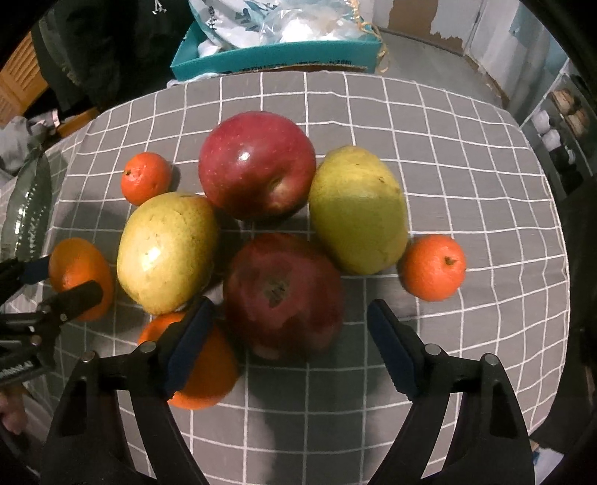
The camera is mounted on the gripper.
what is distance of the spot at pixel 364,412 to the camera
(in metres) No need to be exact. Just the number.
0.12
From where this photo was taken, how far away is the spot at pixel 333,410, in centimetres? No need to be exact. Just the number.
12
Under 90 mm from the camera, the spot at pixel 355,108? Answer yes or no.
No.
